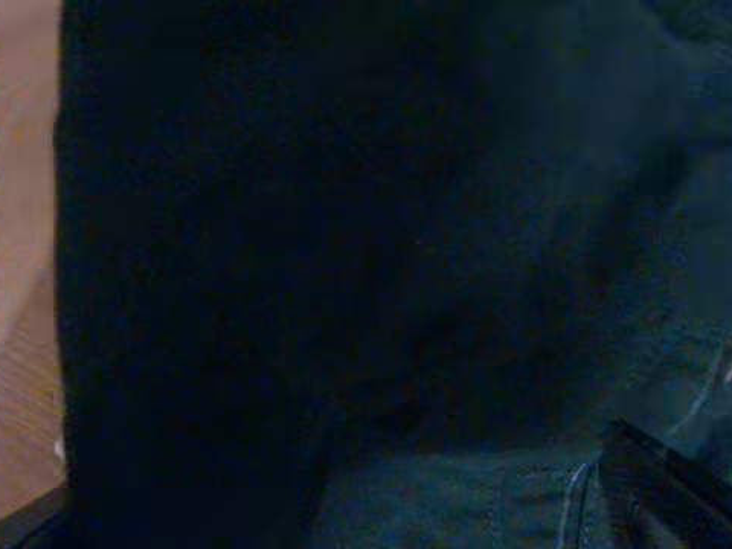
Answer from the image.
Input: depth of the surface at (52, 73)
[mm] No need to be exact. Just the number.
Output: 341
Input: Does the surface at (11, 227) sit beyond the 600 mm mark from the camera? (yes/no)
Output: No
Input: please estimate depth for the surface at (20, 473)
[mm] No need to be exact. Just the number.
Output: 311
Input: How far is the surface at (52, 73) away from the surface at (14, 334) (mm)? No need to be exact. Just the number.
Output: 178
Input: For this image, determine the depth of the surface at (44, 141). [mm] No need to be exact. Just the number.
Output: 349
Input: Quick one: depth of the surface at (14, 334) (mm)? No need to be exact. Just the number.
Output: 351
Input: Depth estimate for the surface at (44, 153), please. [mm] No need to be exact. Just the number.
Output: 351
